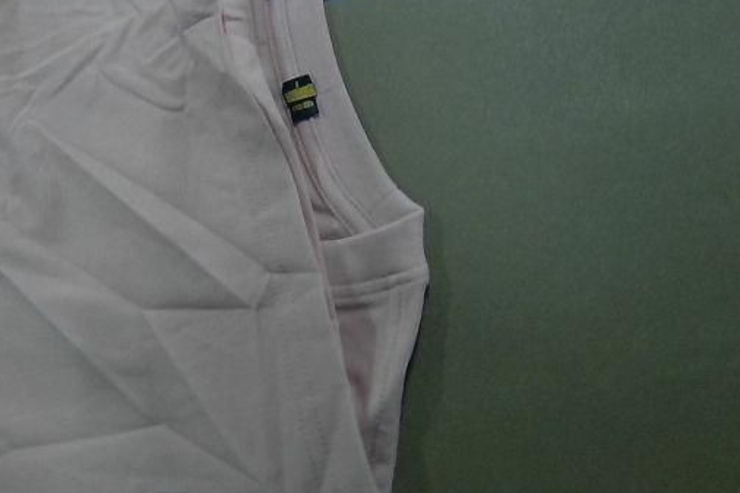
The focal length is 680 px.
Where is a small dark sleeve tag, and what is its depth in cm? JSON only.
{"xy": [300, 94], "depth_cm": 26.0}
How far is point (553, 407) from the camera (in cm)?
20.7
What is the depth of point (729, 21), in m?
0.227
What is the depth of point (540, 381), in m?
0.210
